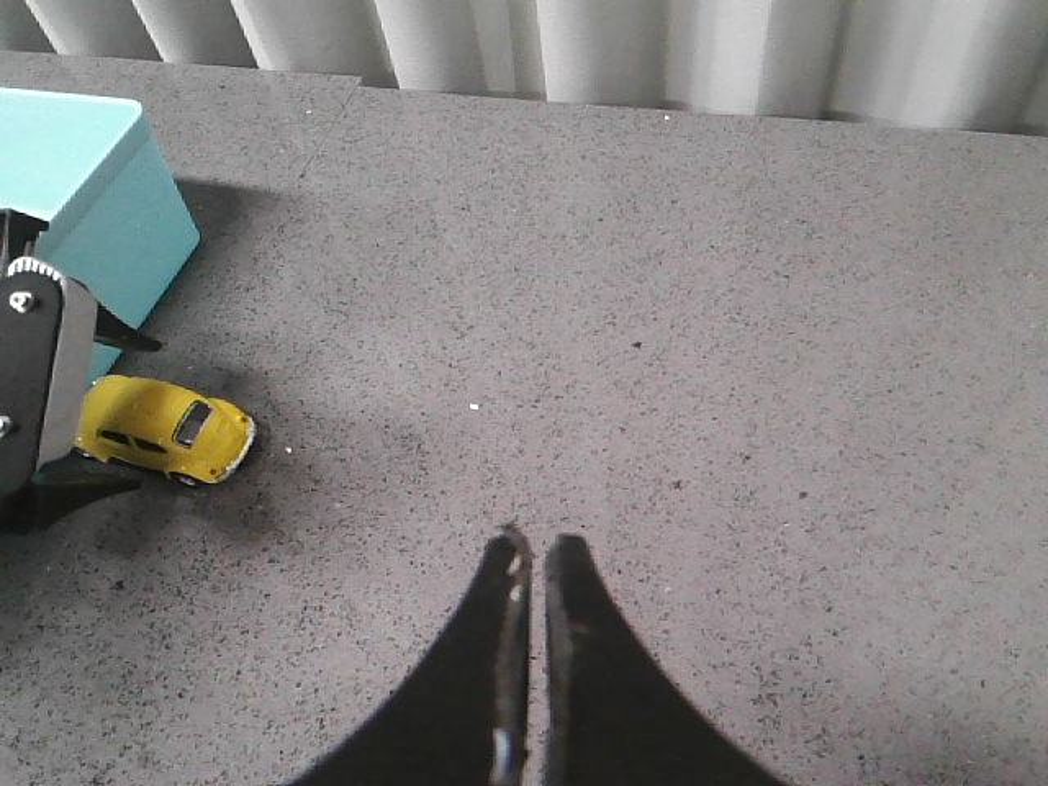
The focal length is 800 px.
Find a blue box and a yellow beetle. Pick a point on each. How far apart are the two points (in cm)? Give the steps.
Blue box: pixel (85, 171), depth ≈ 44.7 cm
Yellow beetle: pixel (140, 421), depth ≈ 42.1 cm
Difference in the image plane ≈ 14.3 cm
Depth difference = 44.7 − 42.1 = 2.6 cm
Total distance = √(difference in the image plane² + depth difference²) = √(14.3² + 2.6²) = 14.5 cm
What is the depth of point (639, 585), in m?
0.38
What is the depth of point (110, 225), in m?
0.47
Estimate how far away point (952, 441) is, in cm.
40.3
